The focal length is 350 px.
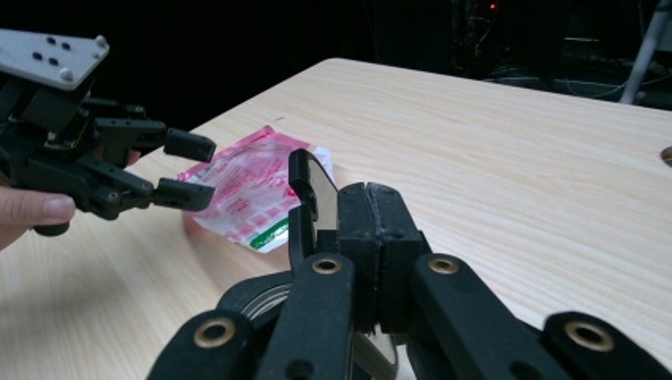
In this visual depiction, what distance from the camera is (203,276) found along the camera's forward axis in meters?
0.302

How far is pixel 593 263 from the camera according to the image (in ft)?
0.805

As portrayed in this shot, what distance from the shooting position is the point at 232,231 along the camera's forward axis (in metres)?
0.272

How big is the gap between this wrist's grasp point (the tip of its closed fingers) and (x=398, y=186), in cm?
24.2

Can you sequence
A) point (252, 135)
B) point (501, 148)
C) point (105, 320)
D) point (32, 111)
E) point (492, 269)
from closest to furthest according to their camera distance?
point (32, 111) < point (492, 269) < point (105, 320) < point (501, 148) < point (252, 135)

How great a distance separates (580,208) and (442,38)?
4.572 feet

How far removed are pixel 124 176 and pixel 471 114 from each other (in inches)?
14.88

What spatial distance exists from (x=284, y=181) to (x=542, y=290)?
0.224 meters

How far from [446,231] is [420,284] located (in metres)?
0.236

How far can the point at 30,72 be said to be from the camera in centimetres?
17.8

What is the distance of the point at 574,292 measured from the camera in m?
0.232

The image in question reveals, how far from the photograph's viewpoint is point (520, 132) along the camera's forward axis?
381 mm

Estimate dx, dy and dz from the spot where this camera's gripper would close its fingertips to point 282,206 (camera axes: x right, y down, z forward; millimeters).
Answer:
(-52, 7, 171)

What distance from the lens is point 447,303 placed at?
0.061 meters

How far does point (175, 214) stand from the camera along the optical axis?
1.243ft

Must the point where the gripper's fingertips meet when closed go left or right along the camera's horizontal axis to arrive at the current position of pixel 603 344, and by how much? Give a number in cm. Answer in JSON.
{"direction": "right", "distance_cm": 3.3}

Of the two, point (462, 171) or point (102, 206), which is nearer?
point (102, 206)

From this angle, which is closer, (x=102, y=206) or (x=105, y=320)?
(x=102, y=206)

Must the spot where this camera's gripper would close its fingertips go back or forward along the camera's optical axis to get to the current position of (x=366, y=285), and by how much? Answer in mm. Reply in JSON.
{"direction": "back", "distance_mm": 31}

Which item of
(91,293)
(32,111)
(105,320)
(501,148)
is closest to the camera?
(32,111)

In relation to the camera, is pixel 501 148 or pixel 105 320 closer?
pixel 105 320

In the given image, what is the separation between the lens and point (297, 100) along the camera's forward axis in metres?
0.548

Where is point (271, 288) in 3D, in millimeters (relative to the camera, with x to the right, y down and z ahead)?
(-33, 52, 181)

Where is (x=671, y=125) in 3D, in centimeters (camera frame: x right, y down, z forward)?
(34.0, -6.5, 34.7)

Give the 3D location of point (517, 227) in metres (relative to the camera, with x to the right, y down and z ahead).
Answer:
(0.150, 0.031, 0.282)

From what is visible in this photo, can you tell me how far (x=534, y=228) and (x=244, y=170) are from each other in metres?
0.274

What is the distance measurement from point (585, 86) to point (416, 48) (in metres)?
0.828
